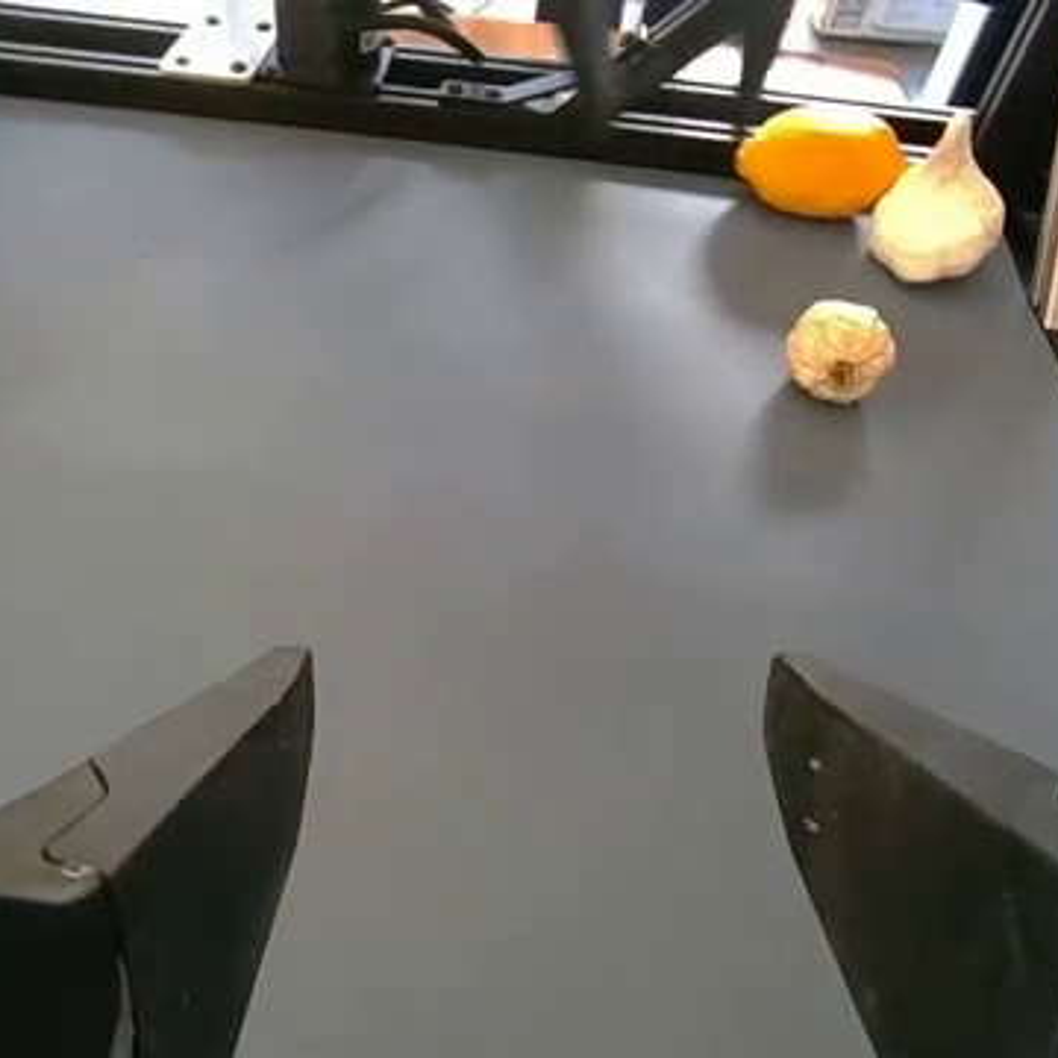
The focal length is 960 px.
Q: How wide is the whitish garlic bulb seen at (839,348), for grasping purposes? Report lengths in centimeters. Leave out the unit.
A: 3.9
